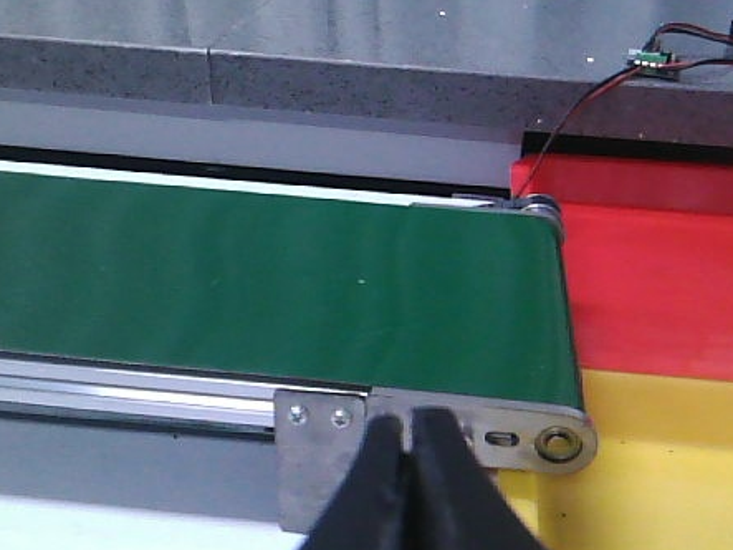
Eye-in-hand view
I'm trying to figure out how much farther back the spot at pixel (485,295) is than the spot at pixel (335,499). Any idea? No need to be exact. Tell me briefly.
Depth difference is 26 cm.
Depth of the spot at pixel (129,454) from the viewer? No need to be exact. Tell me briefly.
Estimated at 36 cm.
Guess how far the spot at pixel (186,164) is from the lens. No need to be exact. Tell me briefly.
Its depth is about 62 cm.
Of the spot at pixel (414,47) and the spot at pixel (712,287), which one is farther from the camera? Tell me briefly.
The farther one is the spot at pixel (414,47).
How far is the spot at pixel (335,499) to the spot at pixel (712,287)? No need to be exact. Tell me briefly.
roughly 45 cm
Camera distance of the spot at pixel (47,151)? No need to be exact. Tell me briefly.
Around 63 cm.
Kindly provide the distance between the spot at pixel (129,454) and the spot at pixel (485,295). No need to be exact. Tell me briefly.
Roughly 17 cm in a straight line.
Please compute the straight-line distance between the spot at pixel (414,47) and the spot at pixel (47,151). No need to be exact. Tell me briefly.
About 29 cm.
